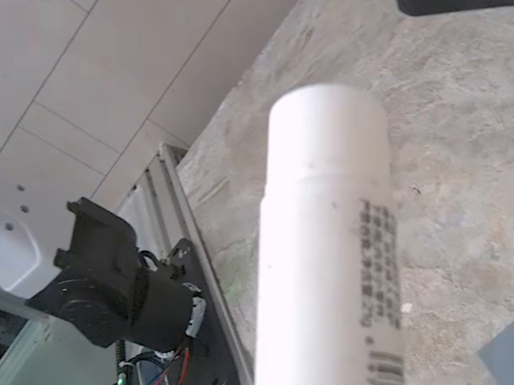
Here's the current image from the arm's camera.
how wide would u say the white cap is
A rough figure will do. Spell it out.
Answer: one inch
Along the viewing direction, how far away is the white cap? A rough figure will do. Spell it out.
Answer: four inches
